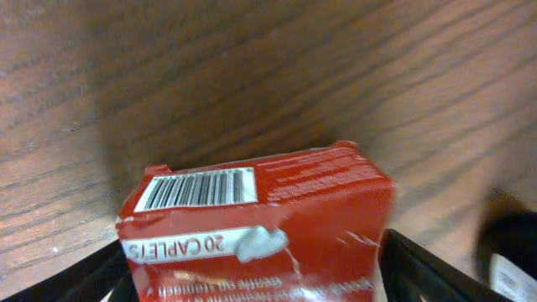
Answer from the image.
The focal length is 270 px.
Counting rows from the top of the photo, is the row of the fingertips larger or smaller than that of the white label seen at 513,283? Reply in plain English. The row number is smaller for the fingertips.
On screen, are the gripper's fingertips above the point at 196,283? Yes.
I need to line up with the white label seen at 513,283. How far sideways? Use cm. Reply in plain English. For the fingers to line up with the white label seen at 513,283, the hand should shift 9.5cm to the right.
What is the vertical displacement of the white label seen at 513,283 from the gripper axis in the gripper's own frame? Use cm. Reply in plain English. In the gripper's frame, the white label seen at 513,283 sits relative to its pointing line, up or down, at 1.9cm down.
